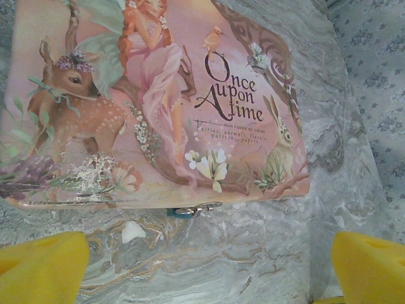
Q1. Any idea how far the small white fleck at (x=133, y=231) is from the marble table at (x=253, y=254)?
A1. Best guess: 151 millimeters.

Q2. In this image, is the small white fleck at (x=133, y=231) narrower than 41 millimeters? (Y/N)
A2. Y

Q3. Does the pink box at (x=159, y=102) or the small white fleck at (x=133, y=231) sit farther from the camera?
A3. The more distant is the small white fleck.

